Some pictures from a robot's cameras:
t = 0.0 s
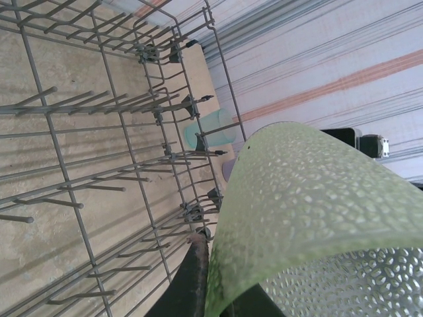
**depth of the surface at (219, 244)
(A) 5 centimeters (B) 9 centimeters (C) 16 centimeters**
B

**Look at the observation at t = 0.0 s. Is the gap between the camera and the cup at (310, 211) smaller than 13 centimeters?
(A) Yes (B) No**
A

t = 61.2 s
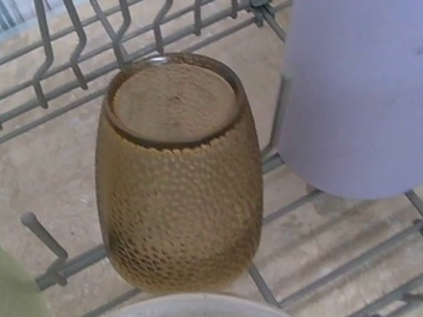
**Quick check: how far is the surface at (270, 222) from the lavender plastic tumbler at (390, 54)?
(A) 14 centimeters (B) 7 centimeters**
A

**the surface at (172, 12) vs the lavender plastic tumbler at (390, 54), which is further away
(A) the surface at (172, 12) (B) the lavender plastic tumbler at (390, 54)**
A

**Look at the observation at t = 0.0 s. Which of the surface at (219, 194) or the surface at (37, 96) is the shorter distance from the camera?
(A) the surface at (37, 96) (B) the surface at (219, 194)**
A

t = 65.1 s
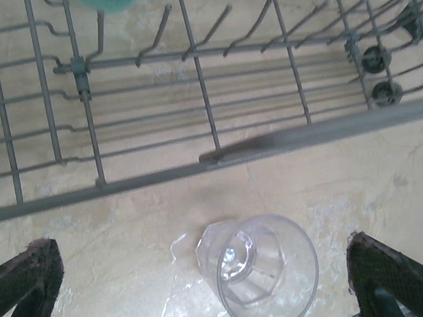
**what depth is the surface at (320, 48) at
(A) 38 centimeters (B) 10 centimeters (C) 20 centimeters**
A

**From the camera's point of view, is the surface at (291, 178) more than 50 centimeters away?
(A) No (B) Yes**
A

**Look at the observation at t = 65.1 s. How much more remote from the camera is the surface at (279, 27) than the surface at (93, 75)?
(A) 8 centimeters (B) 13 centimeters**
A

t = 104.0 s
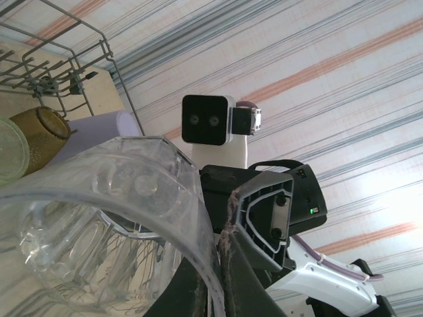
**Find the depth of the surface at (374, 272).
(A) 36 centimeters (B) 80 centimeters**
B

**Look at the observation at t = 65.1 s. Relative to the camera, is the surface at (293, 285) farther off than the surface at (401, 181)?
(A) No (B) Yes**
A

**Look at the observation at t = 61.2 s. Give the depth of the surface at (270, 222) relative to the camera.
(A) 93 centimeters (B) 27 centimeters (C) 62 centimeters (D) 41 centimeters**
B

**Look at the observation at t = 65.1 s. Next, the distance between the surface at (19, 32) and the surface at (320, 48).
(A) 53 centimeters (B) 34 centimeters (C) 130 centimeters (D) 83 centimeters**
B

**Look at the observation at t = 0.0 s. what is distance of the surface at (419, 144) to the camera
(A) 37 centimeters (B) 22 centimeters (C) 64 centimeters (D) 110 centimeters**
C

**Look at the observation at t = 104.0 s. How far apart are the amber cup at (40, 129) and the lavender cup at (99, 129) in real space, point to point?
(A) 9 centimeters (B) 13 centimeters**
A

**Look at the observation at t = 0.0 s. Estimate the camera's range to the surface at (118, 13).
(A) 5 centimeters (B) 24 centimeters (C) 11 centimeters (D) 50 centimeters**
D

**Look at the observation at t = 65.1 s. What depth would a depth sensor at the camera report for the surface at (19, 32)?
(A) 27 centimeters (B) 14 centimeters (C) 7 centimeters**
A

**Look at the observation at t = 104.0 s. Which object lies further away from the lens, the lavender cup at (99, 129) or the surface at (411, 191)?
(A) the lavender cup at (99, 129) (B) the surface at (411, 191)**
B

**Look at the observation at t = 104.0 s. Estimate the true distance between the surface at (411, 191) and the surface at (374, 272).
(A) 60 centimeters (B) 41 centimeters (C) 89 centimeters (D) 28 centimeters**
D

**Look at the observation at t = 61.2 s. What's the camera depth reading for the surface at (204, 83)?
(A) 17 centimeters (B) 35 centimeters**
A

